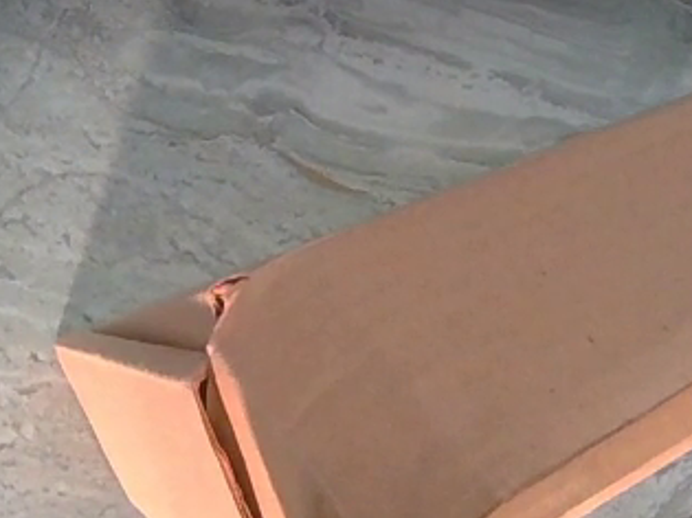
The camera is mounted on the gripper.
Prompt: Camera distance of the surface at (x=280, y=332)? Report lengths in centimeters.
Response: 9.8cm

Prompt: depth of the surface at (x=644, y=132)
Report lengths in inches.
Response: 4.8in

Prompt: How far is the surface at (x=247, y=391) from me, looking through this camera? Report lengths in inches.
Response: 3.8in

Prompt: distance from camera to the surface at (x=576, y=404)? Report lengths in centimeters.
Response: 8.6cm

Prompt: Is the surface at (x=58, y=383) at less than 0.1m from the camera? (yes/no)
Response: no

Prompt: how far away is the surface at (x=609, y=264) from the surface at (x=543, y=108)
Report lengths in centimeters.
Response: 15.4cm

